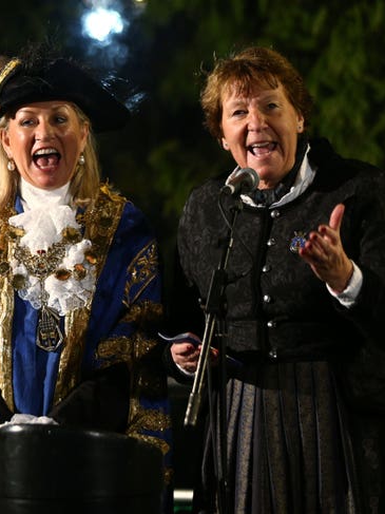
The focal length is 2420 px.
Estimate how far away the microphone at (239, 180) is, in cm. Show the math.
Opposite edges: (225, 181), (259, 181)
Actual size parallel to the image plane ≈ 9.6 cm
Size in the image = 259 − 225 = 34 px
Depth = focal length × actual size ÷ size in the image = 2420 × 9.6 ÷ 34 = 683.3 cm
